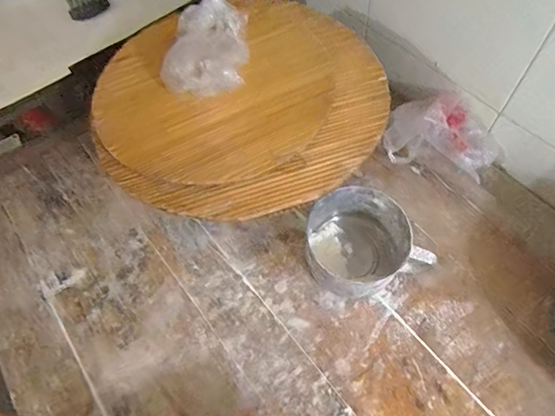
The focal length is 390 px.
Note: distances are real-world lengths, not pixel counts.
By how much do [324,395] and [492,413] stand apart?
0.21 meters

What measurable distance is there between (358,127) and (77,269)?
49.5cm

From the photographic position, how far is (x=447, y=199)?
0.65 m

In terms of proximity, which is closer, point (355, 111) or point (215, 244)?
point (355, 111)

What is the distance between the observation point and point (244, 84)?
1.863 feet

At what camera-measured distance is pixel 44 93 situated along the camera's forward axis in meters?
0.67

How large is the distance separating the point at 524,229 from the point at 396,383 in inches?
12.83

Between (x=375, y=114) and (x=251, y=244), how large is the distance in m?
0.28

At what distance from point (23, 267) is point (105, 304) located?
166 millimetres

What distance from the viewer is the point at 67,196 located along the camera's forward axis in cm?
69.2

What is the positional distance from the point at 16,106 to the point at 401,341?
28.55 inches

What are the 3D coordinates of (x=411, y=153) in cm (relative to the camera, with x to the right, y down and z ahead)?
(23.7, -9.7, 66.7)

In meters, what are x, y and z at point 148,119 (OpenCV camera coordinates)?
(-0.184, -0.128, 0.549)

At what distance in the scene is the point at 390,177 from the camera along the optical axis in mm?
658

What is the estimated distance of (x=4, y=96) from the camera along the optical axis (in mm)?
650

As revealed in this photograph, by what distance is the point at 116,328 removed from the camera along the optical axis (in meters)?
0.59

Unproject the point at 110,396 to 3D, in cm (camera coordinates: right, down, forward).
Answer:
(-22.6, 25.5, 55.5)

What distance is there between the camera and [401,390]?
1.726 ft

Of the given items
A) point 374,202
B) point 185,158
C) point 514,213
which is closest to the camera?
point 185,158

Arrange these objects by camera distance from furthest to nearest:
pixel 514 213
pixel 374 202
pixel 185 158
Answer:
pixel 514 213 → pixel 374 202 → pixel 185 158

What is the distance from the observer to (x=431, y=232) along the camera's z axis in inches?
24.74

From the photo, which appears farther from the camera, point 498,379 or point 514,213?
point 514,213
